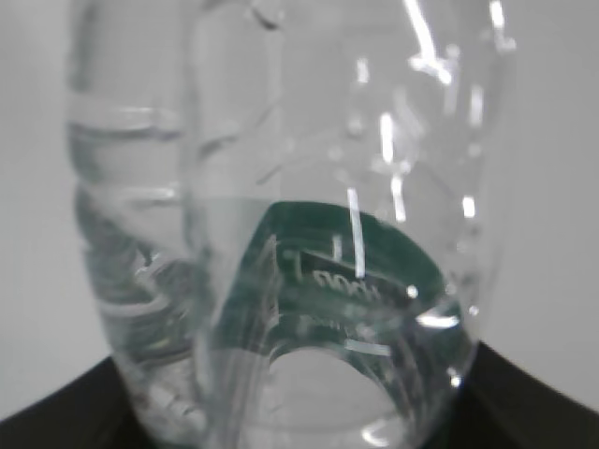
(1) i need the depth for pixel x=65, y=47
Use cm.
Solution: The depth is 27.3 cm.
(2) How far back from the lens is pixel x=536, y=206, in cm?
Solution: Close to 26.1 cm.
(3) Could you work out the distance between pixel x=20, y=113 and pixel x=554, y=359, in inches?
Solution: They're about 12.8 in apart.
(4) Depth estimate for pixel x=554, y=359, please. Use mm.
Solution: I'd say 243 mm.
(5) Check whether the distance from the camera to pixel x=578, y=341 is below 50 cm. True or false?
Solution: True.
